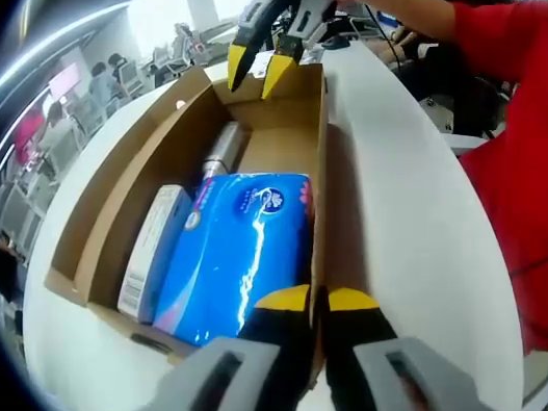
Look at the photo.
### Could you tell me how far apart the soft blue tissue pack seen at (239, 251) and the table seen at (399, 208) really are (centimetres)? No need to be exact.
approximately 16 centimetres

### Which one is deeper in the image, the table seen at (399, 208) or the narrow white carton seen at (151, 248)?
the table

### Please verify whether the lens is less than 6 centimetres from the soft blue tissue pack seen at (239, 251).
nope

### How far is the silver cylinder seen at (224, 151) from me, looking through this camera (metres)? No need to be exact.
approximately 0.26 metres

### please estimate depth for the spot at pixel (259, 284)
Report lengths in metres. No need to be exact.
approximately 0.12 metres

